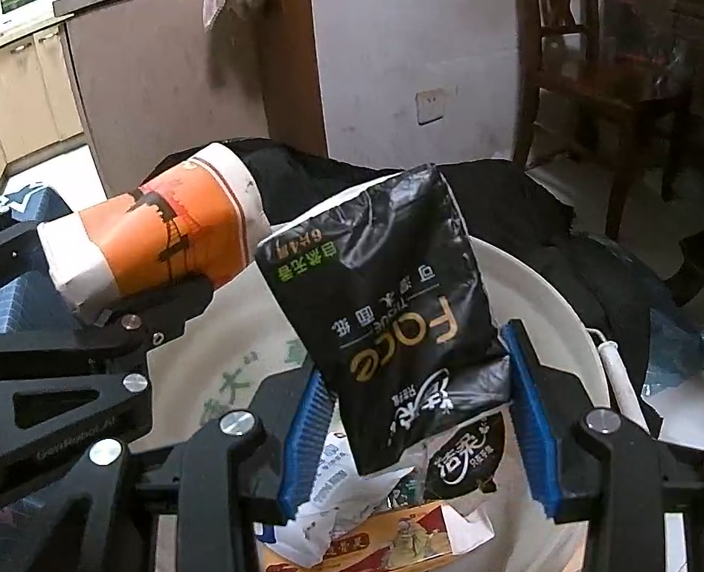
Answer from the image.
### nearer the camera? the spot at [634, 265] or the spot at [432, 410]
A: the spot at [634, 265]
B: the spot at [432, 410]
B

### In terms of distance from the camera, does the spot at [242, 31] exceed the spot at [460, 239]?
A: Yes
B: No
A

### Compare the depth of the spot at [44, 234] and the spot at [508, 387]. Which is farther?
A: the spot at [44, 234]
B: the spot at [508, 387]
A

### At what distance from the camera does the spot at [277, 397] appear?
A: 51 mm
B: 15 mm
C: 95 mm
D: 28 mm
C

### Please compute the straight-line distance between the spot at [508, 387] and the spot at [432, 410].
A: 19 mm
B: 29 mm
A

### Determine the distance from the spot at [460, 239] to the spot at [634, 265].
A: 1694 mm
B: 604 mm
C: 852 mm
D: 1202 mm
C

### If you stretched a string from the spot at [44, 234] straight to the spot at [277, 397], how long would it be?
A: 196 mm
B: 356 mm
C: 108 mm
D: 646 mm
C

